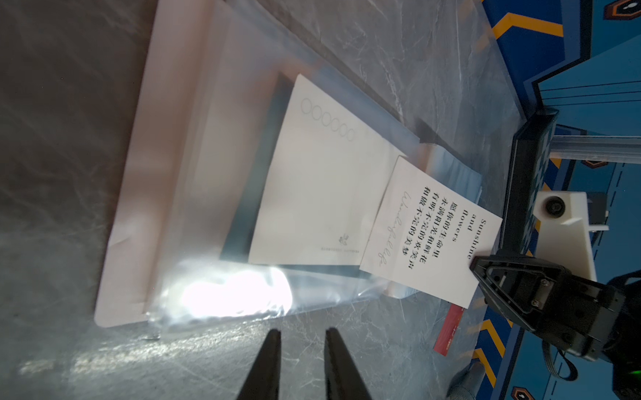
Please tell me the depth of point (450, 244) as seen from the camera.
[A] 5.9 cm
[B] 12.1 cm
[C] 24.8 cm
[C]
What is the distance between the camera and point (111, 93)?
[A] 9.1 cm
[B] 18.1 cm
[A]
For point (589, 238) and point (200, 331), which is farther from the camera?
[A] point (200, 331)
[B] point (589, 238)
[B]
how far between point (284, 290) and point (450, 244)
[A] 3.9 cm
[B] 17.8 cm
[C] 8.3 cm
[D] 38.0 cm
[B]
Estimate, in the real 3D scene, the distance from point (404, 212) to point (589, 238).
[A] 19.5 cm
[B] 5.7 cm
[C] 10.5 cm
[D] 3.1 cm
[A]
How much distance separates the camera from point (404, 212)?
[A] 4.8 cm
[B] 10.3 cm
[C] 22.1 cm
[C]
